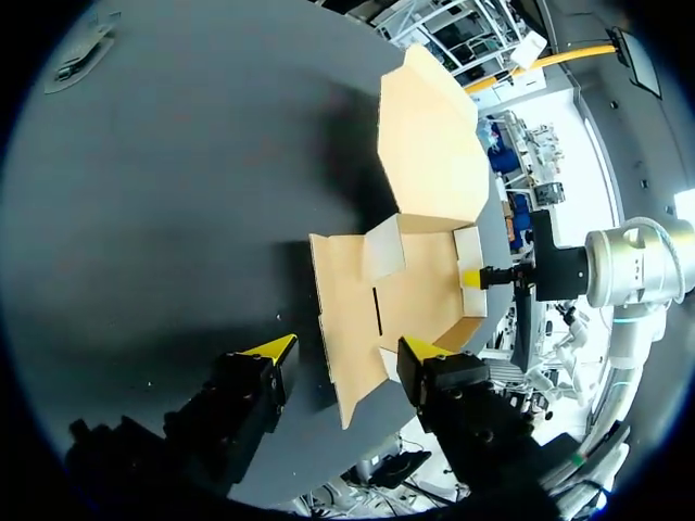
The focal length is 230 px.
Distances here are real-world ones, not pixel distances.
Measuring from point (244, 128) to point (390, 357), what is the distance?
0.23m

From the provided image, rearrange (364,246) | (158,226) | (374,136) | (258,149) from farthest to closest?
1. (374,136)
2. (364,246)
3. (258,149)
4. (158,226)

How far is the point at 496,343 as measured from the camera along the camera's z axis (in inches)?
68.39

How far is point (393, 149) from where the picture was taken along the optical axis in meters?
0.16

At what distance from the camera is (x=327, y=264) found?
0.17 m

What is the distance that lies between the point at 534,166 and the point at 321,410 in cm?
504.5

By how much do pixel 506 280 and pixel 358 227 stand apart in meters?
0.21

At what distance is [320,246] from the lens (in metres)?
0.16

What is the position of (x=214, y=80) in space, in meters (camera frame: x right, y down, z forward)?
(-0.114, -0.146, 0.126)

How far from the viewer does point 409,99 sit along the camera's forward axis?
162 millimetres

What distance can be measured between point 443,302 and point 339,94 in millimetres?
282

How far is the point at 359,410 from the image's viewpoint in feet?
0.57

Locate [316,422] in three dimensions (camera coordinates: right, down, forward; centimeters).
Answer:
(-2.6, 13.5, 14.6)

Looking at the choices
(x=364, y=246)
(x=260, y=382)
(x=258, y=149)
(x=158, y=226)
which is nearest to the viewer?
(x=260, y=382)

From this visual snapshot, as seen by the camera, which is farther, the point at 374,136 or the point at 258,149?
the point at 374,136

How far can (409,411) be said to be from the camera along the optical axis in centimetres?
21.7

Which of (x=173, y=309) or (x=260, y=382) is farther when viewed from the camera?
(x=173, y=309)

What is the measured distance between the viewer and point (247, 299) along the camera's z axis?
13.3 centimetres

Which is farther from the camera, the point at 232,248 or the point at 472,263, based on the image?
the point at 472,263

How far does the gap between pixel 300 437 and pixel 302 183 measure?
0.20 metres

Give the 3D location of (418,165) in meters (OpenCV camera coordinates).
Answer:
(0.059, -0.076, 0.180)

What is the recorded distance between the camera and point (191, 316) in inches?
4.29

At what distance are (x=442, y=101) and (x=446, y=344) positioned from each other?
0.28 meters
